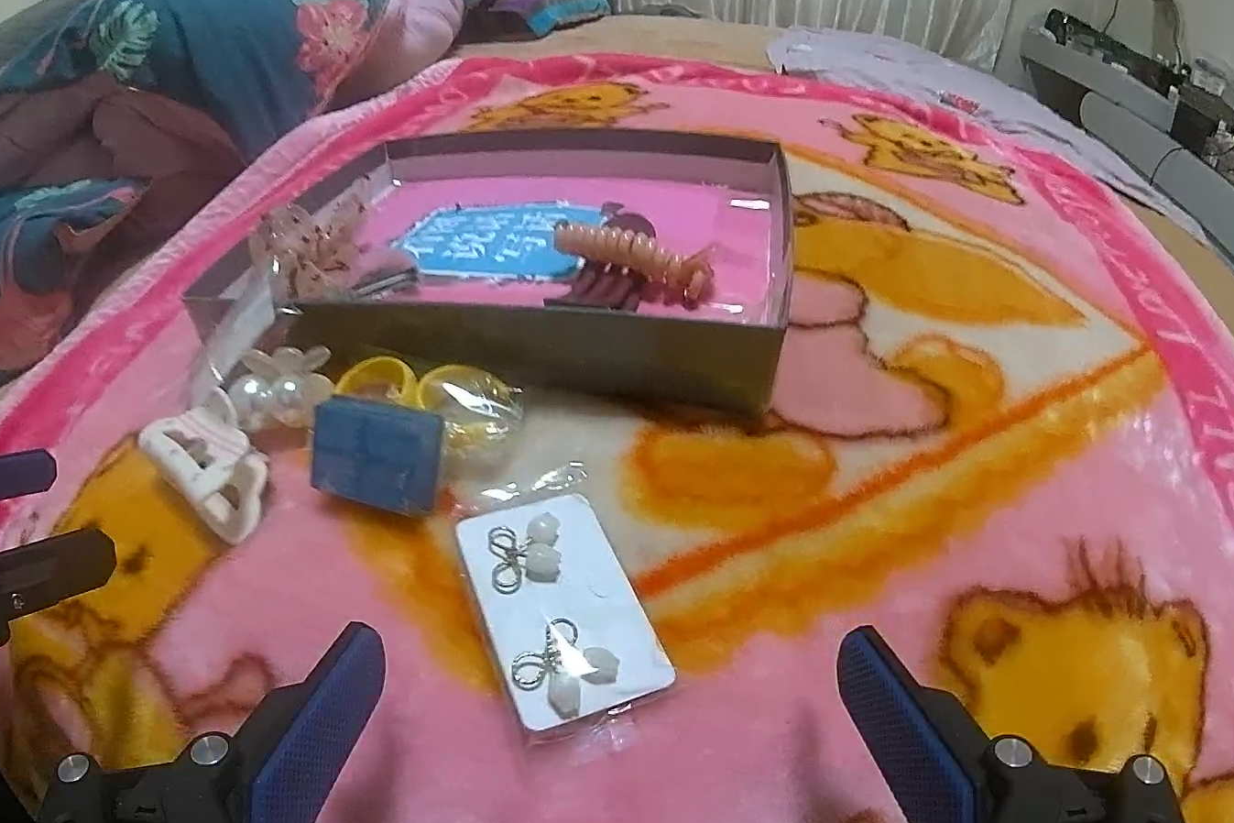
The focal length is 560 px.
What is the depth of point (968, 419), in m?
0.199
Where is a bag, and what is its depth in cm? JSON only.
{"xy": [431, 390], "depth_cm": 19.9}
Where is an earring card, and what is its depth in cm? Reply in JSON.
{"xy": [565, 607], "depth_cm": 14.1}
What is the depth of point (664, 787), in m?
0.121
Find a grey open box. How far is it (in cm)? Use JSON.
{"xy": [578, 351], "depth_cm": 19.8}
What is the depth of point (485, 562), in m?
0.147
